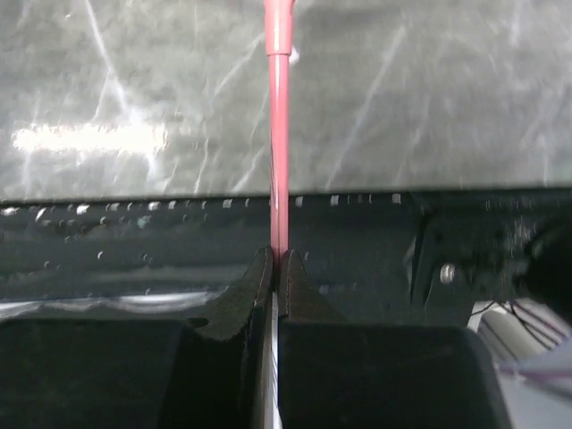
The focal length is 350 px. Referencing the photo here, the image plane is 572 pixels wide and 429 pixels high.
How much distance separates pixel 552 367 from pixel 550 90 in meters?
0.232

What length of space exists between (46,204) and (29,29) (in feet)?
0.286

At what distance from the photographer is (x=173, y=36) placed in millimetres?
164

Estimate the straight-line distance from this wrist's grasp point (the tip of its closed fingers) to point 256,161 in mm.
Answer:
67

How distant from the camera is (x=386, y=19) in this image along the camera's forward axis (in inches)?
6.72

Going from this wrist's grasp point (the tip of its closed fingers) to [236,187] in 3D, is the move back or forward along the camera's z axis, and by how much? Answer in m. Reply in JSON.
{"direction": "forward", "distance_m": 0.050}

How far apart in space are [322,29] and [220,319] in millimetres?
150

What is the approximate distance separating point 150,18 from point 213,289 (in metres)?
0.153

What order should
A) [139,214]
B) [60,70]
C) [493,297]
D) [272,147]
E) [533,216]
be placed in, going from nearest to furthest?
1. [272,147]
2. [60,70]
3. [139,214]
4. [533,216]
5. [493,297]

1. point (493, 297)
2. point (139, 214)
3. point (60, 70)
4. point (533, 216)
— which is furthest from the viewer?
point (493, 297)

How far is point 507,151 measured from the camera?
0.207 meters

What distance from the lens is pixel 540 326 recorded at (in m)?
0.268

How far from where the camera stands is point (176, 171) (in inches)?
7.54

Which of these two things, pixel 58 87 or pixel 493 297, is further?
pixel 493 297

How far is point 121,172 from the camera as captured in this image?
189 mm

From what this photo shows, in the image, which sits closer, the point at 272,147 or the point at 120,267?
the point at 272,147

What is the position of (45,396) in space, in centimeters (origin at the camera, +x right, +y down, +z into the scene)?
(-2.1, 1.5, 2.9)

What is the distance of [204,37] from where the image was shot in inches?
6.54

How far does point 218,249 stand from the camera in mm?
212

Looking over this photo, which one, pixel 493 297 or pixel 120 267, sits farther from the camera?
pixel 493 297

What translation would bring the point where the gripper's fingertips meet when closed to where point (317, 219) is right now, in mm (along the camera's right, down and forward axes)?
(20, -15, 62)

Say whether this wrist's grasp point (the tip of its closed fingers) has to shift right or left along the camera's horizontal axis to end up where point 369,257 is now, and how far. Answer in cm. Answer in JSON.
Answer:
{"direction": "right", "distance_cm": 5.4}

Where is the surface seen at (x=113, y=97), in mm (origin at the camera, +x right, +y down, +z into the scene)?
(-89, -57, 173)

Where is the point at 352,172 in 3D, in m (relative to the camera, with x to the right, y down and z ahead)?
(0.034, -0.024, 0.202)

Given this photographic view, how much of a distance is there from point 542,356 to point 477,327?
0.075m

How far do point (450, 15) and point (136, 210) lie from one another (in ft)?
0.639

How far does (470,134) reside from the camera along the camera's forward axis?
0.656ft
